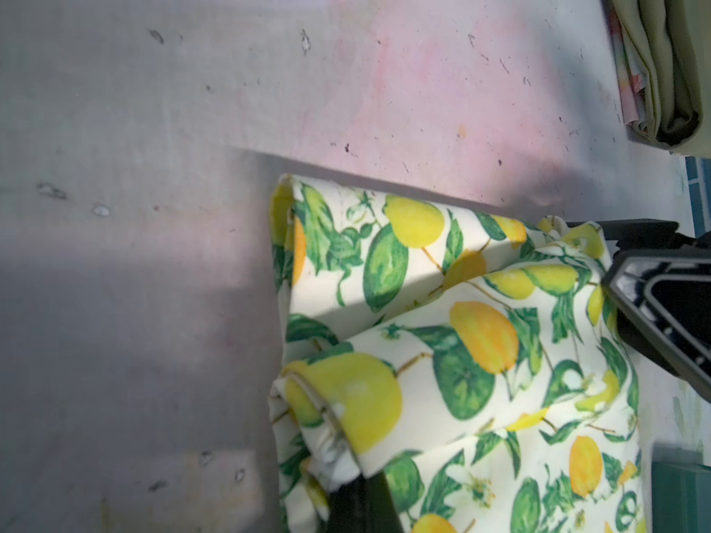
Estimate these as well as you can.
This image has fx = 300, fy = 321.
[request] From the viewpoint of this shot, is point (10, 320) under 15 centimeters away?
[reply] yes
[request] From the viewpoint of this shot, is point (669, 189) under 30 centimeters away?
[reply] no
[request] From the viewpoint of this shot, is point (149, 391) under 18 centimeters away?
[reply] yes
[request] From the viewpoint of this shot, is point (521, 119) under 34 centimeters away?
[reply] yes
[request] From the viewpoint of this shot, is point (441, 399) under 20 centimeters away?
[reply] yes
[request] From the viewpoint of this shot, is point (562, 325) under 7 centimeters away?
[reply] no
